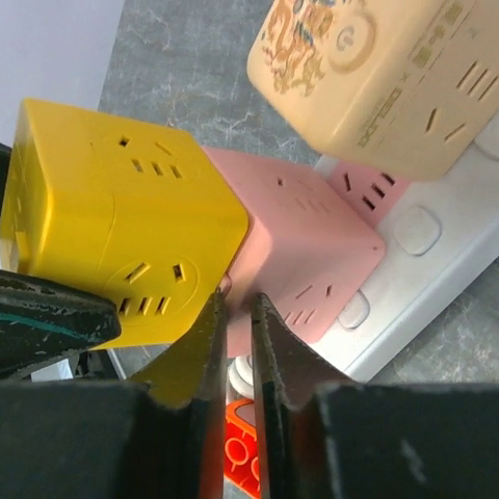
Q1. To keep a tool well away from the yellow cube @ (124, 217), on which side of the white adapter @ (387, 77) should it wait, right or left in the image?
A1. right

Q2. To have a horizontal scan of the image reach the yellow cube @ (124, 217) before the white adapter, should it begin at the left or right edge?
A2. left

